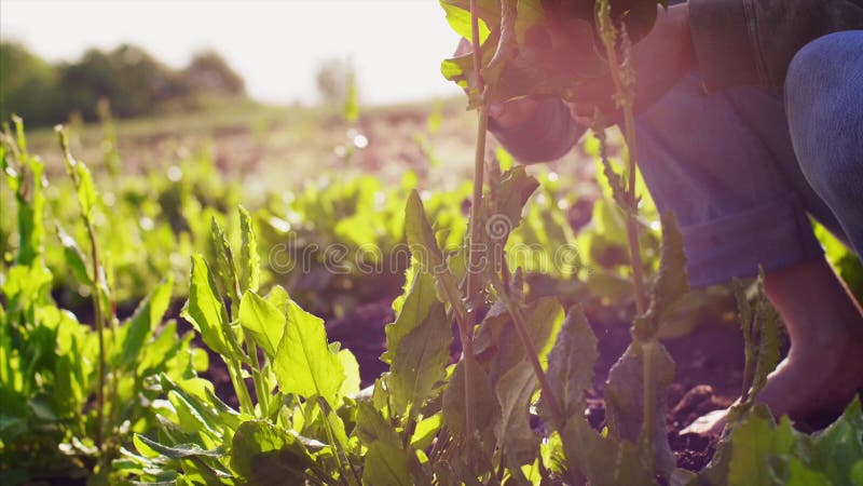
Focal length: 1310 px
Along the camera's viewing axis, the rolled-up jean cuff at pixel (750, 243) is 6.1 ft out.
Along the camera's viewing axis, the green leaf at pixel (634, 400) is 4.3 ft out.
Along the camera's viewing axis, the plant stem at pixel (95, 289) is 5.7 ft out.
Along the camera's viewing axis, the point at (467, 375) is 4.4 ft out.
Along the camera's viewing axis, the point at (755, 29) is 5.1 ft out.
